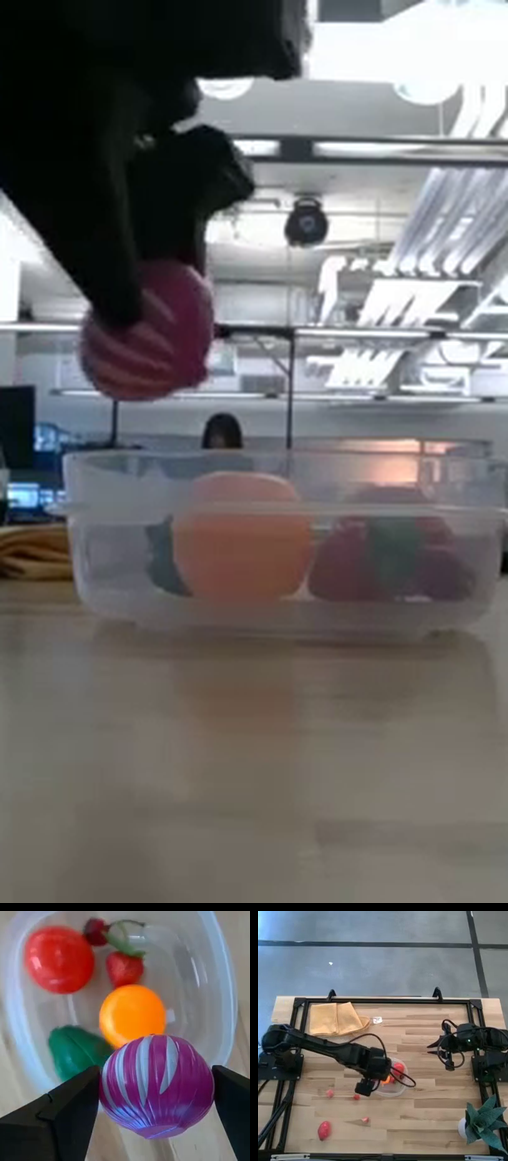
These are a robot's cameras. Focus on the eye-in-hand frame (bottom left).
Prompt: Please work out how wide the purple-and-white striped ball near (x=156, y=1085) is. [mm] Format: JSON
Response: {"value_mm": 45}

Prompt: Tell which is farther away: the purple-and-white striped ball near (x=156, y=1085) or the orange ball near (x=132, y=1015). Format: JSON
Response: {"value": "orange ball"}

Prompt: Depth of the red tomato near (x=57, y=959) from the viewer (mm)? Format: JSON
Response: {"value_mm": 172}

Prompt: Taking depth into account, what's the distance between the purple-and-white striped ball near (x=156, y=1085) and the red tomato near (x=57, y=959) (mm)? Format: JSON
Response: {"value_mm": 137}

